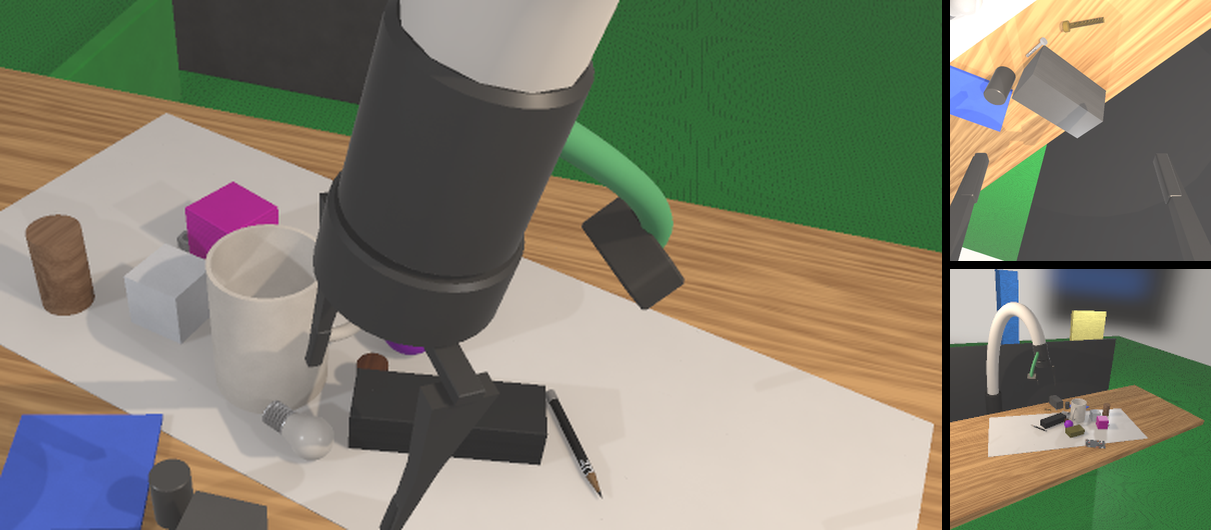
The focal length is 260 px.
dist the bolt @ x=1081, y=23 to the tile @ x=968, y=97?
172 mm.
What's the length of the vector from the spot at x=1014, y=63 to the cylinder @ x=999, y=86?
32 mm.
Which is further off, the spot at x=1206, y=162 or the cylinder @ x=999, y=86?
The spot at x=1206, y=162.
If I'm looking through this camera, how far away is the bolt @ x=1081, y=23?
222 mm.
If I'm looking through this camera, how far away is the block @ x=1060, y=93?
235 mm.
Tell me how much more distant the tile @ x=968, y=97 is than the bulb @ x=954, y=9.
108 mm.
